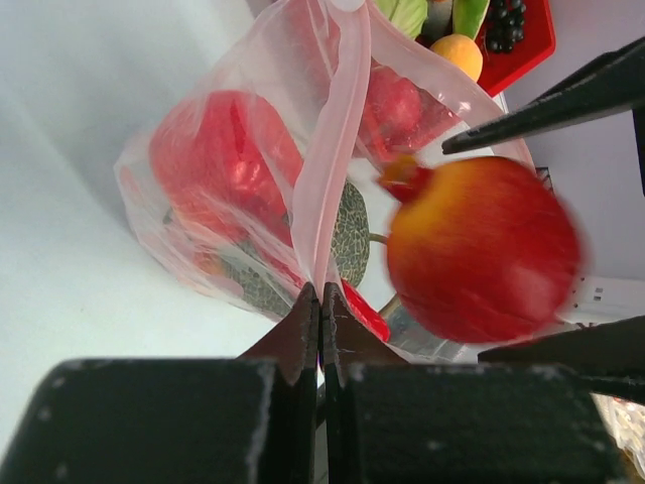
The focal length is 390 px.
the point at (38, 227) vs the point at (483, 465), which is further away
The point at (38, 227)
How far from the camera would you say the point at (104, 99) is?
About 12.8 inches
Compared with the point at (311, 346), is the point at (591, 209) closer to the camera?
No
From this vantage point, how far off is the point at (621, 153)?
About 27.2 inches
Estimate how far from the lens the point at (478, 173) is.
About 5.0 inches
